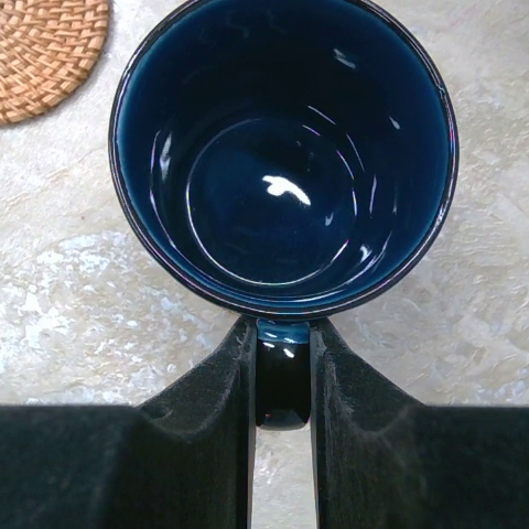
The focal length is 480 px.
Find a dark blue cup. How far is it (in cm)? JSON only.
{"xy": [284, 142], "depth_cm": 17.6}
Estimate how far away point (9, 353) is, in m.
0.21
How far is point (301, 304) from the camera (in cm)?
12.8
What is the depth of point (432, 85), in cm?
12.8
